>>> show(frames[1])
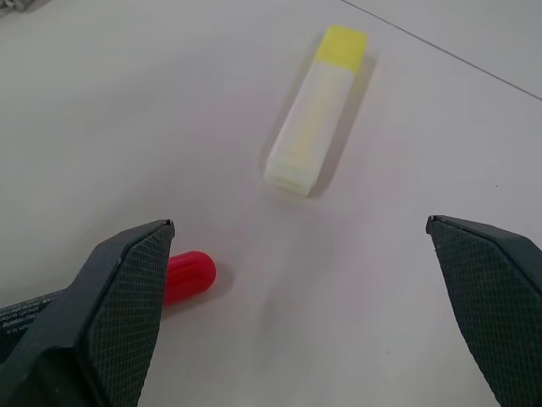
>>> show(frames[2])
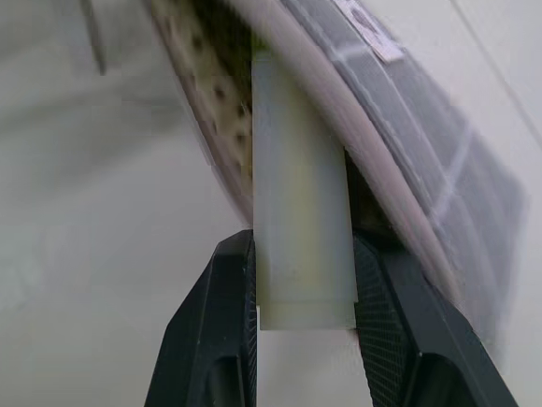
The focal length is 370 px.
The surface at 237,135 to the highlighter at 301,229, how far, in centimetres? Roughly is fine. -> approx 3 cm
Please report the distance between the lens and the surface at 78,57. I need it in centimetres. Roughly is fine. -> Close to 14 cm.
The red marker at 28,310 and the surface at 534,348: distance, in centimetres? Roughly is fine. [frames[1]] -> 14 cm
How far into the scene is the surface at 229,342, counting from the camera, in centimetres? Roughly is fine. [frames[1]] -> Depth: 13 cm.
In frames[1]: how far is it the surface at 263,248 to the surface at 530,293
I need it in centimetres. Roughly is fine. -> Straight line: 11 cm.
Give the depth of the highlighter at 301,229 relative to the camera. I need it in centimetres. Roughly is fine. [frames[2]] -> 8 cm, roughly.
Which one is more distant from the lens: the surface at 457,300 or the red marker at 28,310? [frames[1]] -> The red marker at 28,310, I'd say.
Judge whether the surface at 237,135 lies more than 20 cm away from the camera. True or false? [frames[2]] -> false
